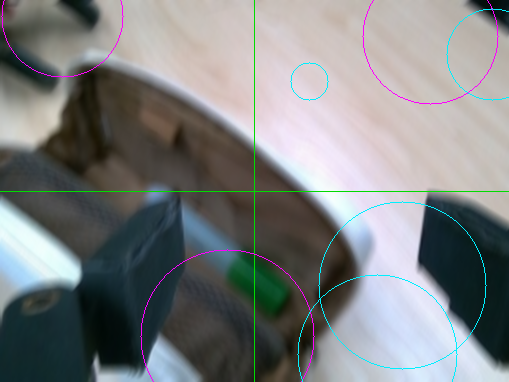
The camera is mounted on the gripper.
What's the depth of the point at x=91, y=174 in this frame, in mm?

It's roughly 264 mm from the lens.

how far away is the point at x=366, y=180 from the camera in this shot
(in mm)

283 mm or so.

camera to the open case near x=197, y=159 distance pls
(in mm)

The depth is 206 mm.

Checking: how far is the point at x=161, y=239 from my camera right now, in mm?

The depth is 83 mm.

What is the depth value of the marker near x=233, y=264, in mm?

About 218 mm.

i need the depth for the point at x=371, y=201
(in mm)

Around 273 mm.

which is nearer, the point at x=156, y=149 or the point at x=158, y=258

The point at x=158, y=258, I think.

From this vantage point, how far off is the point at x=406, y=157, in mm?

Close to 297 mm.

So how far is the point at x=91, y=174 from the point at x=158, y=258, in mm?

The distance is about 211 mm.

